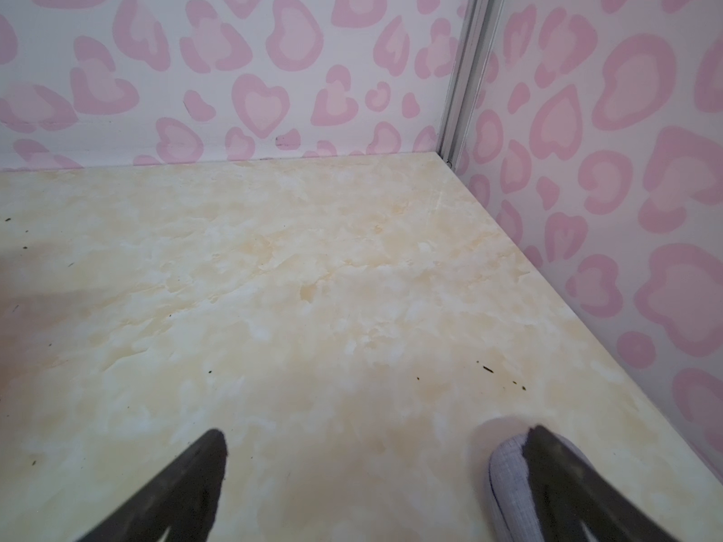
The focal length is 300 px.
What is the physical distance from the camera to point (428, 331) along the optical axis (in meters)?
0.255

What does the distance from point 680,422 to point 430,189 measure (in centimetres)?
33.7

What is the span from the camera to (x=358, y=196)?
15.30 inches

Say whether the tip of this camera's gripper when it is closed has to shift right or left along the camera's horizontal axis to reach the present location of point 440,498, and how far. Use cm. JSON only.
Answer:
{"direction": "right", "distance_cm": 4.4}

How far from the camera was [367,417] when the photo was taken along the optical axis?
206 mm

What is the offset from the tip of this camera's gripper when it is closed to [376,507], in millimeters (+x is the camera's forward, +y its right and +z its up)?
(78, 6, -75)

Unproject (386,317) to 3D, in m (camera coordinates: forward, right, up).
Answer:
(0.262, 0.022, -0.038)

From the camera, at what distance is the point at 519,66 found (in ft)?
1.239

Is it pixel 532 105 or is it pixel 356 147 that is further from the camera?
pixel 356 147

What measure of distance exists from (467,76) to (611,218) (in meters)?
0.278

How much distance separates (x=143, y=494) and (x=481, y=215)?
0.384m

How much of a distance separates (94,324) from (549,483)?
0.991 feet

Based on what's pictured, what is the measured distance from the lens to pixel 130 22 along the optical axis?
1.124ft

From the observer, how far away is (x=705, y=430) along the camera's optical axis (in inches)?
9.54

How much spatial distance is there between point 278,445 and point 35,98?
1.524 ft

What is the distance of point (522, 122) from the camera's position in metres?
0.387

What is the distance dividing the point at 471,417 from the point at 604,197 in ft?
0.841

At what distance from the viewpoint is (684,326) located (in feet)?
0.819

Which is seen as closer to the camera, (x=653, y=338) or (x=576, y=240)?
(x=653, y=338)

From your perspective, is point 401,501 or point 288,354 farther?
point 288,354

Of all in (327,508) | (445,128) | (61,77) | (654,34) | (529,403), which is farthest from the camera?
(445,128)

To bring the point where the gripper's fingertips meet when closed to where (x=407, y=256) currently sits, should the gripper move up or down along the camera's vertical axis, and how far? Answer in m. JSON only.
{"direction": "up", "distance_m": 0.065}

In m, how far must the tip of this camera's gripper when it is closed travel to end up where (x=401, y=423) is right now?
0.122

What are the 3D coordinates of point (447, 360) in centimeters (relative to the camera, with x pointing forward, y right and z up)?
(23.8, 6.9, -6.6)

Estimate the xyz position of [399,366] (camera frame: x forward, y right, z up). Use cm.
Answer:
(23.2, 3.0, -6.9)

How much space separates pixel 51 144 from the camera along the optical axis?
396mm

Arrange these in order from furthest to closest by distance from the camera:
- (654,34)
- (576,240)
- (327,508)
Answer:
(576,240), (654,34), (327,508)
